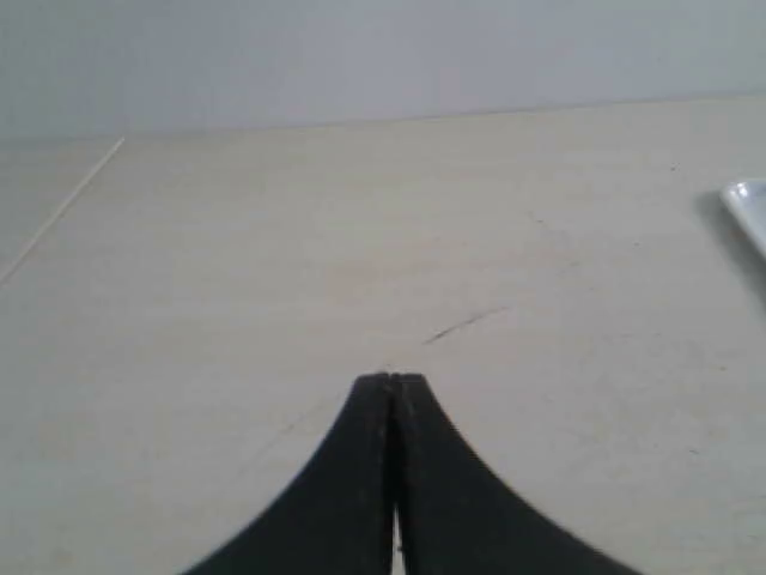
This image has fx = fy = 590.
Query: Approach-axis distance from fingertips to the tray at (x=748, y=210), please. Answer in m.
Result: Close to 0.331 meters.
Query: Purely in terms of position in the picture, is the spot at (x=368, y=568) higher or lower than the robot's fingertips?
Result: The spot at (x=368, y=568) is lower in the picture.
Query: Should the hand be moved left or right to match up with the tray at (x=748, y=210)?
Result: For the tray at (x=748, y=210), it's right.
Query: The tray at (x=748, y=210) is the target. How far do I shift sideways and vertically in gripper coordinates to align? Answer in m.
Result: You'd move 0.274 meters to the right and 0.049 meters down.
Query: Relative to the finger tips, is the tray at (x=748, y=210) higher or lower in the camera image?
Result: In the camera image, the tray at (x=748, y=210) appears higher than the finger tips.
